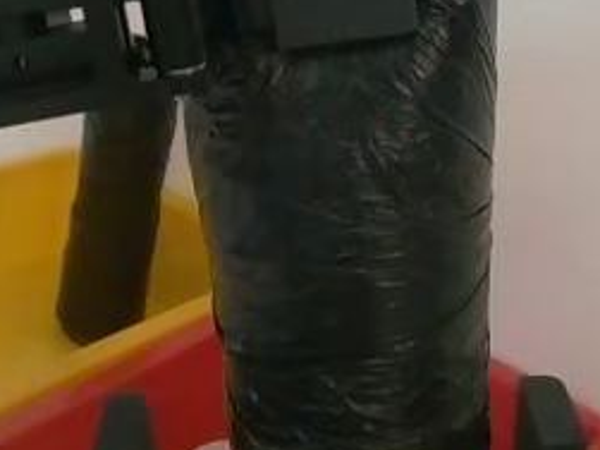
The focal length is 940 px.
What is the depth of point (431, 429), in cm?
13.9
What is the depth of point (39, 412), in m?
0.342
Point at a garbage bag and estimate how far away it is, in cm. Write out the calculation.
Pixel: (338, 156)
Opposite edges: (195, 179), (491, 169)
Size in pixels = √((491 - 195)² + (179 - 169)²) = 296 px
Actual size ≈ 4.2 cm
Distance = focal length · actual size / size in pixels = 940 · 4.2 / 296 = 13.3 cm
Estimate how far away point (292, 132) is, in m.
0.122
